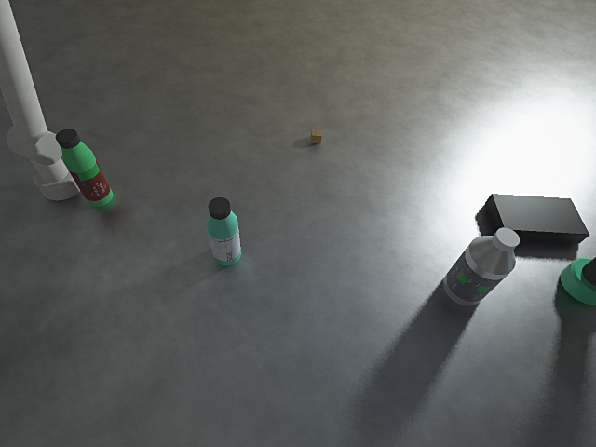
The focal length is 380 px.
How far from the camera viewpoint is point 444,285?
0.616 m

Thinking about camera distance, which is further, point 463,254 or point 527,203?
point 527,203

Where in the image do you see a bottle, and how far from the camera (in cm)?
(84,169), 60.3 cm

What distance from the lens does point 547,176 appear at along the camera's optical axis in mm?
790

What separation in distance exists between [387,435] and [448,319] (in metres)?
0.196

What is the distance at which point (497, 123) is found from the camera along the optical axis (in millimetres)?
885

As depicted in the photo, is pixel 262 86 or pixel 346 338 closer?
pixel 346 338

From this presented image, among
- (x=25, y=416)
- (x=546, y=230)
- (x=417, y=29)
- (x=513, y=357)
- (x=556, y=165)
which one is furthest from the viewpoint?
(x=417, y=29)

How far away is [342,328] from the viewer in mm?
568

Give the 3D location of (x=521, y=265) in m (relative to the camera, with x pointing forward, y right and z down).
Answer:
(0.654, 0.382, 0.073)

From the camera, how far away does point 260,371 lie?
0.524m

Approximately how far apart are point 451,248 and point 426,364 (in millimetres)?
218

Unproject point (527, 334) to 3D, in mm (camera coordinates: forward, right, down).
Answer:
(580, 349, 169)

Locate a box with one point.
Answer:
(537, 218)

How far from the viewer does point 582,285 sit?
599 mm

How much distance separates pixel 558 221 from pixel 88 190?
0.818 metres

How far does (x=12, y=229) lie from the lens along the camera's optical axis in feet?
2.081

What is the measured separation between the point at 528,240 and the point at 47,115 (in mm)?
988

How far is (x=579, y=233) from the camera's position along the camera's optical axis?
0.666 meters
